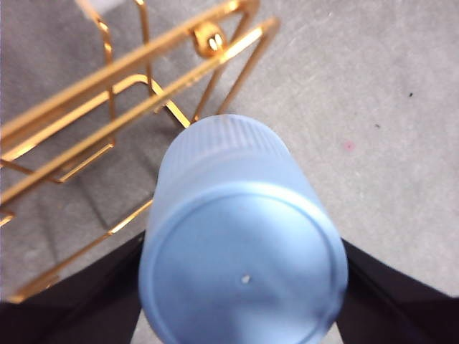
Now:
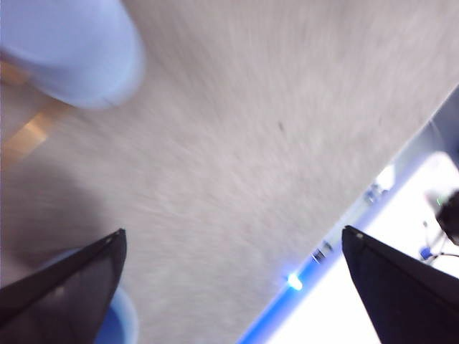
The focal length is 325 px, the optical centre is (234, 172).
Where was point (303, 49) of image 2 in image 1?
[417, 202]
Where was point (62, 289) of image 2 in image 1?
on the gripper
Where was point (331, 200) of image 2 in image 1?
out of view
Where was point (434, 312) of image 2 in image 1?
on the gripper
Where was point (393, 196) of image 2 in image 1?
out of view
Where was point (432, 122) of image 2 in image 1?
out of view
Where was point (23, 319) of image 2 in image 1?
on the gripper
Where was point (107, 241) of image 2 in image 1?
on the gripper
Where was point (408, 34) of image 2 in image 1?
out of view
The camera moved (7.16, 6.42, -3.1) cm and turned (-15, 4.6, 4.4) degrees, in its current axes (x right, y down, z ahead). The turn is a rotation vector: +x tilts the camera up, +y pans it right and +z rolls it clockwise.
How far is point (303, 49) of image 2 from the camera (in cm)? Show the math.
Match in image 1: (417, 202)
Lens distortion: small
With the camera's turn undone = (417, 202) rotated by (15, -4.6, -4.4) degrees = (385, 104)
Disparity in x = 385 - 303 = 82 px
Pixels from centre = 385 - 234 = 151 px
Depth = (focal length · move right - pixels from centre · move ahead) / disparity = (325 · 7.16 - 151 · (-3.1)) / 82 = (2327 - (-468.1)) / 82 = 2795.1 / 82 = 34.1 cm
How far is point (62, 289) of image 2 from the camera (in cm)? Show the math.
Match in image 1: it moves with the camera, so can't triangulate
Depth by eye ≈ 9.0 cm
